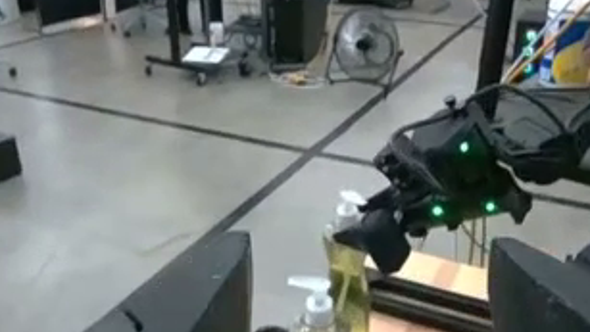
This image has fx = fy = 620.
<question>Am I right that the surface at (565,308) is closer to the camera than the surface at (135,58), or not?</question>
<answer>Yes.</answer>
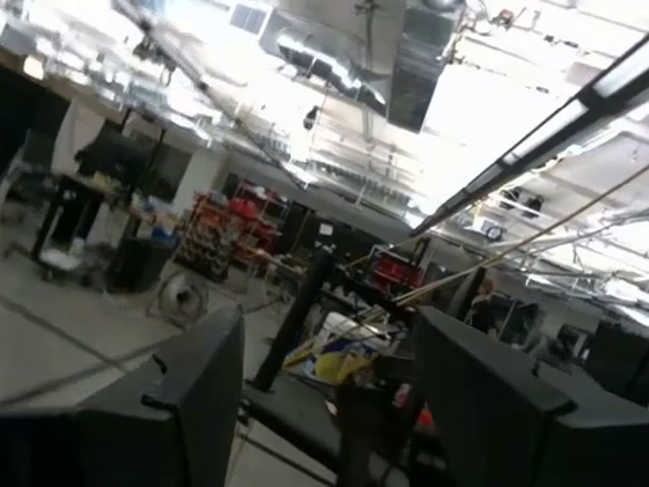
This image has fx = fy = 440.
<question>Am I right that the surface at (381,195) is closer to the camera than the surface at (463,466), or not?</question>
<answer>No.</answer>
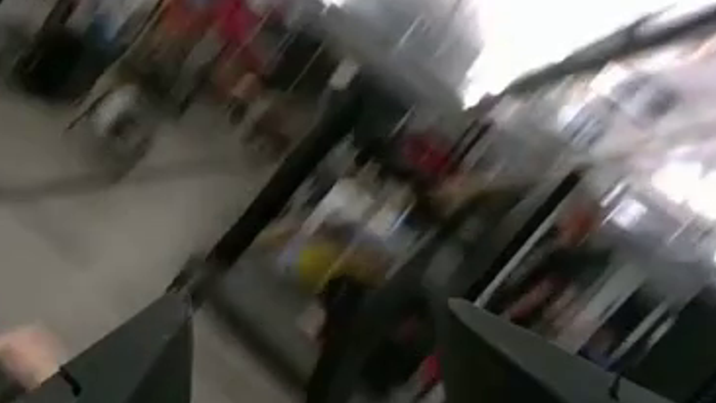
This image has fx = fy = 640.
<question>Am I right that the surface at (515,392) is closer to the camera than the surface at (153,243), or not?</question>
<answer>Yes.</answer>
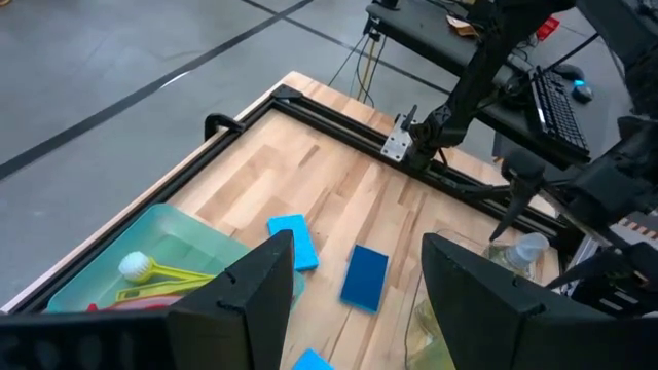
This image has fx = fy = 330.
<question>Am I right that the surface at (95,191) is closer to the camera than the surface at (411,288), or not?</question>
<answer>No.</answer>
